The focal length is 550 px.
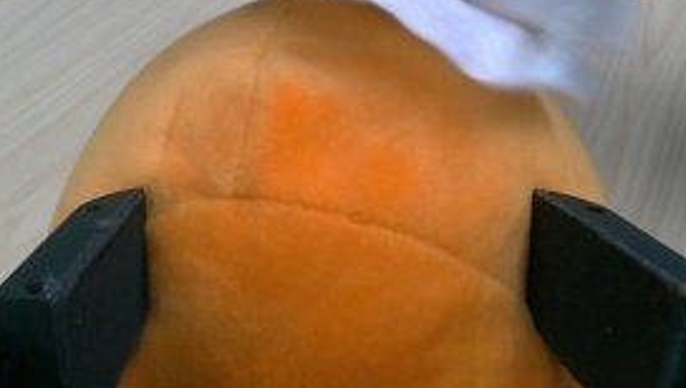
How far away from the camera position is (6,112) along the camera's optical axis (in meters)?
0.233

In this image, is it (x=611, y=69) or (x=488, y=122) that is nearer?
(x=488, y=122)

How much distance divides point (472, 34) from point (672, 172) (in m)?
0.170

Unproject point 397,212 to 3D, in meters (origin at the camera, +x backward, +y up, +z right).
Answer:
(-0.084, -0.003, 0.008)

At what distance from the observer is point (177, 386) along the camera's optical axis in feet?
0.265

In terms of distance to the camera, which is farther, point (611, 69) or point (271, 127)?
point (611, 69)

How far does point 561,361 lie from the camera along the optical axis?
0.085 metres

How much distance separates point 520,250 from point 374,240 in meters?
0.026

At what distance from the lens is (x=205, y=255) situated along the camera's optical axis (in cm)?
8.2

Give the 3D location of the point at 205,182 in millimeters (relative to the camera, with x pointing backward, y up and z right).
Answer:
(-84, 2, -22)

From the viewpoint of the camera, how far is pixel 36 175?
0.209 meters

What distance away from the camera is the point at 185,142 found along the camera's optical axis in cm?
8.5

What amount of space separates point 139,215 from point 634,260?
68 mm

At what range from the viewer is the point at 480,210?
0.292ft

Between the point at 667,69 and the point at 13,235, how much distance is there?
29.5 centimetres

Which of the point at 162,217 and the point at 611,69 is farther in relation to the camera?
the point at 611,69

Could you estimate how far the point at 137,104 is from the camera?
0.092 m

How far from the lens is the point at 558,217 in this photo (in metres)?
0.087

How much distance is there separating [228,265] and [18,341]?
0.103 feet

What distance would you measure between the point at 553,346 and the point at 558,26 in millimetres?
54

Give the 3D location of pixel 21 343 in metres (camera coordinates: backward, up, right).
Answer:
(-0.056, -0.016, -0.035)
